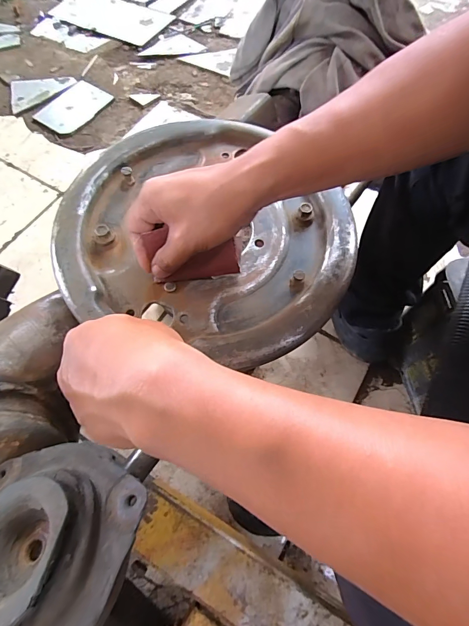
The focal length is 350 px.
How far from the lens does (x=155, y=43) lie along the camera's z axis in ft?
3.453

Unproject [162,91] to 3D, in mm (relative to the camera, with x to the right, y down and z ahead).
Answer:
(-202, -627, 994)

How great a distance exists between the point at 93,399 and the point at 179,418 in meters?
0.057

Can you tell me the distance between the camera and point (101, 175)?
1.241 feet

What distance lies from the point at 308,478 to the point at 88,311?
245 mm

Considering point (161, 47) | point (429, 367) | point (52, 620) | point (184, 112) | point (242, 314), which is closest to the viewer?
point (52, 620)

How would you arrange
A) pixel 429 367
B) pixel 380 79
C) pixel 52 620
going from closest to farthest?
pixel 52 620 < pixel 380 79 < pixel 429 367

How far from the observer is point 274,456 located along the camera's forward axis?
14.0 centimetres

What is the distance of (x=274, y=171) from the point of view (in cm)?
26.3

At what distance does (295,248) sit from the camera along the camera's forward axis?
0.365m

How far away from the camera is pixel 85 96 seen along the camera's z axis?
95.8 cm

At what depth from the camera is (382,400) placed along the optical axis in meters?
0.645

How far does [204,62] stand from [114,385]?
114.2 centimetres

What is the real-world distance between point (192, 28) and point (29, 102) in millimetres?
546

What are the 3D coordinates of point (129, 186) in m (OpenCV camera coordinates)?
(-0.116, -0.139, 0.389)

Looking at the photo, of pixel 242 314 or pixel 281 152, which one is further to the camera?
pixel 242 314

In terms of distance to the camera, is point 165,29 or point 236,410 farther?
point 165,29

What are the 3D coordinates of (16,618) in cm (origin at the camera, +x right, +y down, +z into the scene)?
(-11.4, 15.9, 18.3)

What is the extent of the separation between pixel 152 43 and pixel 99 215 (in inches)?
39.25

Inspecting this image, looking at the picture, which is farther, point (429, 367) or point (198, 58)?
point (198, 58)

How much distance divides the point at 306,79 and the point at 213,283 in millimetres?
308

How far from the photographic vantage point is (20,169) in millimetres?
853

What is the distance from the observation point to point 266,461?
140mm
